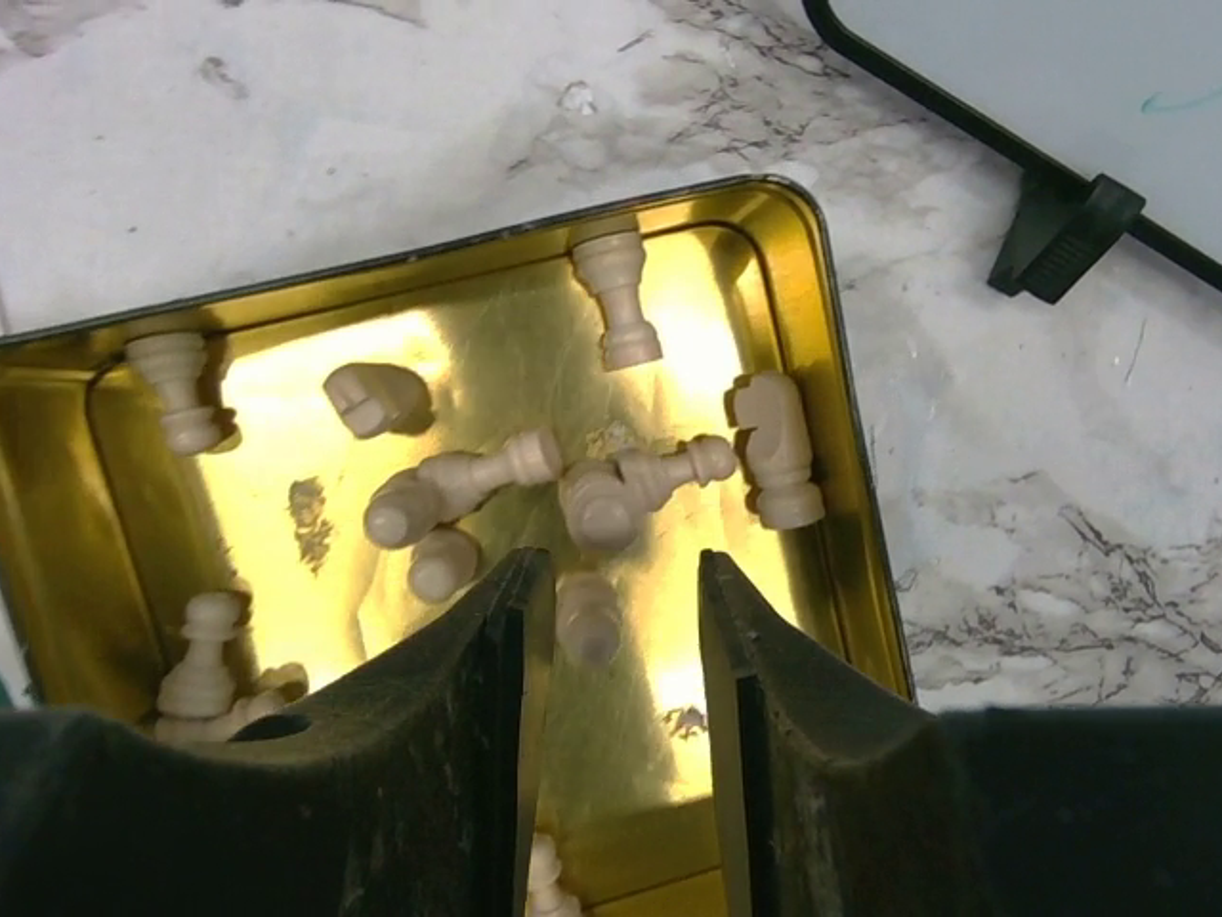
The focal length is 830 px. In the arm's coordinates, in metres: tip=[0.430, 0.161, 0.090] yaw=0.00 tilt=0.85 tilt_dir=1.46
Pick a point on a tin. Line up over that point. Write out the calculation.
Tin: at (527, 363)
Where the gripper would land: (606, 535)
Error right in the image ≈ -0.018 m
Error up in the image ≈ 0.043 m
Image right, in the arm's axes = (cos(yaw), sin(yaw)) = (cos(0.00), sin(0.00)) = (1.000, 0.000)
Image up, in the arm's axes = (-sin(yaw), cos(yaw)) = (0.000, 1.000)
Move = error right * image right + error up * image up = -0.018 * (1.000, 0.000) + 0.043 * (0.000, 1.000) = (-0.018, 0.043) m
New position = tip + move = (0.430, 0.161) + (-0.018, 0.043) = (0.412, 0.204) m
Length of the move = sqrt((-0.018)^2 + 0.043^2) = 0.047 m
Already lined up (within 0.02 m)? 0.047 >= 0.02, so no
